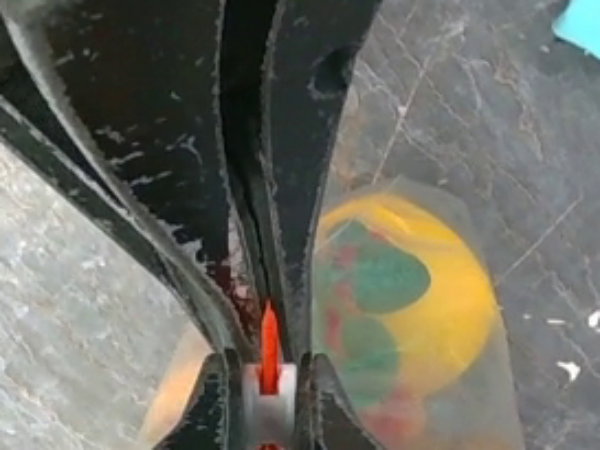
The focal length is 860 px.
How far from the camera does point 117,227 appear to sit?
0.166 metres

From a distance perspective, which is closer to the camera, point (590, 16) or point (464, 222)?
point (590, 16)

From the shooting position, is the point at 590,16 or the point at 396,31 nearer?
the point at 590,16

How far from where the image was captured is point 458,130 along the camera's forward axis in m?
0.385

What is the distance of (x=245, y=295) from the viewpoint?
0.142 meters

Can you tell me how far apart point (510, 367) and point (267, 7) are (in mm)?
314

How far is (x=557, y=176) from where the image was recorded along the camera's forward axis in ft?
1.263

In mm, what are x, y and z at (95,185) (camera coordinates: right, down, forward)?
(-36, -7, 152)

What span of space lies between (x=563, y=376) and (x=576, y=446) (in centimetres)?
3.3

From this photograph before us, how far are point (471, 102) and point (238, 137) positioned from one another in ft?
0.917

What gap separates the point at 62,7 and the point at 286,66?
1.70 inches

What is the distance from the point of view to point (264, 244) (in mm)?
138

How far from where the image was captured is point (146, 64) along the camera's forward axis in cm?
8.9

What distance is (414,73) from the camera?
385mm

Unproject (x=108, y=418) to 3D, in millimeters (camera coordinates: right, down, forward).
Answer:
(-86, 87, 381)

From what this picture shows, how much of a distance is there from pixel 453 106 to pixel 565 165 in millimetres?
57

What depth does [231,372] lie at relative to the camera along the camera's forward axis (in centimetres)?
13.3

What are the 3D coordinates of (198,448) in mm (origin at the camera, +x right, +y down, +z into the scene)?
(-12, 26, 99)

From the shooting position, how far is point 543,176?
385 millimetres

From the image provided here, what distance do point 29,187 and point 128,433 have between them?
119mm
